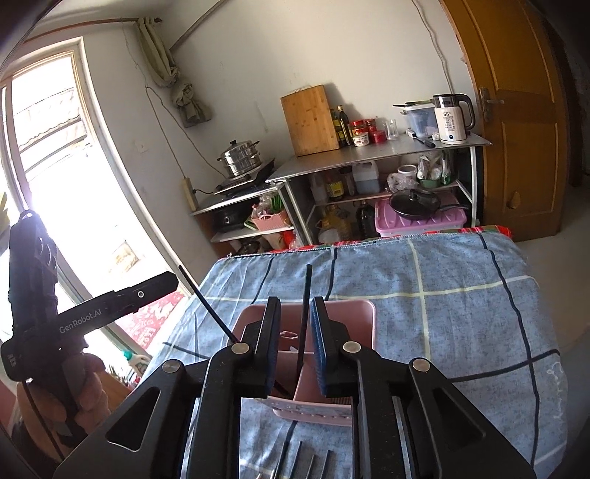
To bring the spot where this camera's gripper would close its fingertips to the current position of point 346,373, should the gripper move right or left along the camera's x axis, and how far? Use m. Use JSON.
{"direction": "right", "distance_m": 0.018}

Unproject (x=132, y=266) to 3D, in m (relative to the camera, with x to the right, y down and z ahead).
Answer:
(-2.917, 0.342, 3.362)

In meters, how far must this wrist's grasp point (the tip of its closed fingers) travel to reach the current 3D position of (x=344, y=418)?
0.188

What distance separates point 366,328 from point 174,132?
66.75 inches

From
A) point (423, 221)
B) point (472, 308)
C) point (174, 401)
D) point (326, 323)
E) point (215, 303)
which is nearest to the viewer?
point (174, 401)

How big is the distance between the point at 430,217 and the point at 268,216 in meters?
0.932

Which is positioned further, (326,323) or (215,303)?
(215,303)

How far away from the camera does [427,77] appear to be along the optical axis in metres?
0.907

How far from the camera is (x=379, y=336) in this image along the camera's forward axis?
30.1 centimetres

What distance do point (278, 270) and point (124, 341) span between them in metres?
1.189

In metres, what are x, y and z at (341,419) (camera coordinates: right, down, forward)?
(0.057, 0.203, 0.208)

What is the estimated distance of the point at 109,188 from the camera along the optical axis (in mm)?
1133

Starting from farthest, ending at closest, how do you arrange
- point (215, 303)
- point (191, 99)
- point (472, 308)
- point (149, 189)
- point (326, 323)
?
point (191, 99) → point (149, 189) → point (215, 303) → point (472, 308) → point (326, 323)

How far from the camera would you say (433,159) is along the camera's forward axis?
3.582ft

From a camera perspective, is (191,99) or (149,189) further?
(191,99)

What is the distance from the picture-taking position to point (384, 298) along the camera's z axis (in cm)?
35.7

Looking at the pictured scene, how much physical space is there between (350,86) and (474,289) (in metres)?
1.368

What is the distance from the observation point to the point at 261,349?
0.263ft

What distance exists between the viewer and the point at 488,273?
0.286 meters

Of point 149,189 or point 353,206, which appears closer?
point 149,189

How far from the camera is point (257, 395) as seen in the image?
6.6cm

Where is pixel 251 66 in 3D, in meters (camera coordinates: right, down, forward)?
(-0.289, -1.253, 1.183)

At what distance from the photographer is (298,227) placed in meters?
1.341

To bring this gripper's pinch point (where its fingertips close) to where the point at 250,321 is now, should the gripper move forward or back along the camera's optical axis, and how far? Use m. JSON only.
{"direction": "forward", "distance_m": 0.119}

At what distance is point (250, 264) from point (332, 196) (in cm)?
104.8

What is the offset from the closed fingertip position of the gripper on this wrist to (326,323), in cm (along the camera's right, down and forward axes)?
(1.3, -0.4, -3.7)

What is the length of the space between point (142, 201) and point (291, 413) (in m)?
1.391
